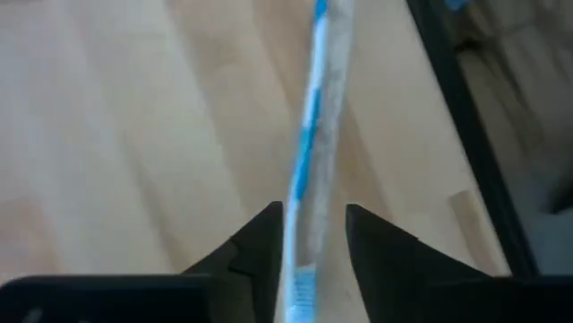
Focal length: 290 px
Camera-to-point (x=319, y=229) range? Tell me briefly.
The estimated depth of point (x=319, y=229) from the camera is 20.9 centimeters.

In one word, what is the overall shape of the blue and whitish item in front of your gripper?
Elongated

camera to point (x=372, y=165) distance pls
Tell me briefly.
Point (x=372, y=165) has a depth from the camera of 22.0 centimeters.

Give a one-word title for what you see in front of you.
Reaching

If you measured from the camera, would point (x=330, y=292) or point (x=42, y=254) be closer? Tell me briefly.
Measured from the camera, the closer of point (x=330, y=292) and point (x=42, y=254) is point (x=42, y=254).

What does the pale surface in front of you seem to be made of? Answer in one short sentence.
It seems to be made of wood.

